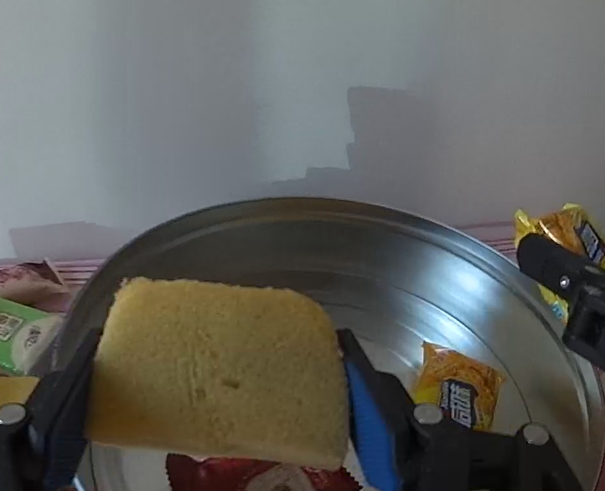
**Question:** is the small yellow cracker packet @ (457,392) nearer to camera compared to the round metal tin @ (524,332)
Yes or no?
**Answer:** Yes.

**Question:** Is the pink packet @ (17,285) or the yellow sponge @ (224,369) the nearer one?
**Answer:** The yellow sponge.

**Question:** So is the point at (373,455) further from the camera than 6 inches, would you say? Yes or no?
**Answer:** No.

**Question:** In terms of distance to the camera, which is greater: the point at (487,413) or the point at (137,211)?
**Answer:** The point at (137,211).

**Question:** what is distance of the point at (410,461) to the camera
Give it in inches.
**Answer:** 2.7 inches.

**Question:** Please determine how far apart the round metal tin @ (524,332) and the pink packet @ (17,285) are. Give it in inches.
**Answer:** 13.1 inches.

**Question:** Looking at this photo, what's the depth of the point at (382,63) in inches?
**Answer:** 10.7 inches.

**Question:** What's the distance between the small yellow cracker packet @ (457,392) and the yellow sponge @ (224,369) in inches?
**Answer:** 6.2 inches.

